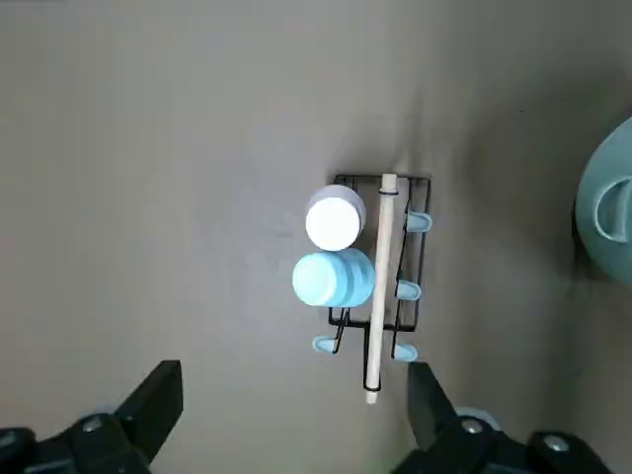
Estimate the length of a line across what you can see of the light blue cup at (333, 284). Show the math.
Physical size ≈ 6.0 cm
Edge pixels: (333, 252), (333, 306)
Apparent size = 306 - 252 = 54 px
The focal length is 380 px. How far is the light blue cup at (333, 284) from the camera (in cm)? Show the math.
Depth = focal length * physical size / apparent size = 380 * 6.0 / 54 = 42.2 cm
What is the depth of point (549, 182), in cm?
51.4
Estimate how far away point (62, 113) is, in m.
0.574
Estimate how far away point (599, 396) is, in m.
0.561
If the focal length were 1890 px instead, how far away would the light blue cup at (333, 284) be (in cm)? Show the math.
Depth = focal length * physical size / apparent size = 1890 * 6.0 / 54 = 210.0 cm
